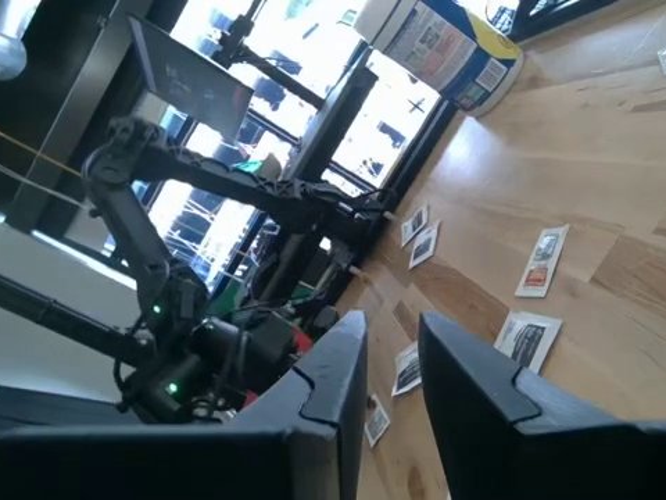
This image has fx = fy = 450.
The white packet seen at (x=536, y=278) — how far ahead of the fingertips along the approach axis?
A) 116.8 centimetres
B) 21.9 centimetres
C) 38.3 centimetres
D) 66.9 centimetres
B) 21.9 centimetres
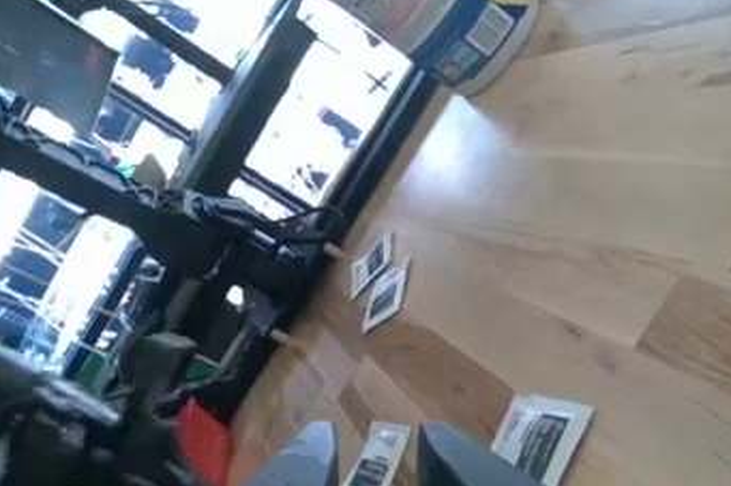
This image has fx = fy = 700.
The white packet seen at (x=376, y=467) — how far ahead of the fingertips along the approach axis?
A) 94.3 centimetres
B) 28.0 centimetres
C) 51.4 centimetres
B) 28.0 centimetres
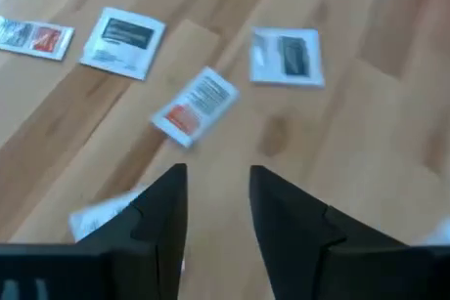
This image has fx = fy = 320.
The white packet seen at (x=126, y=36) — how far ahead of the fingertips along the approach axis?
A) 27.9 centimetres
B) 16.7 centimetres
B) 16.7 centimetres
